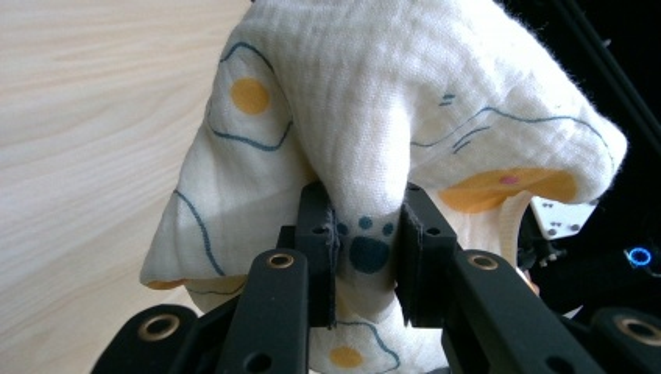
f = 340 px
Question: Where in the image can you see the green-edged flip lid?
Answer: I can't tell, because I don't see any green-edged flip lid.

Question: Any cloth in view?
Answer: Yes

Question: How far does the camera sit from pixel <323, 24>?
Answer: 3.2 inches

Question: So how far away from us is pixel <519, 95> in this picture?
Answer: 3.4 inches

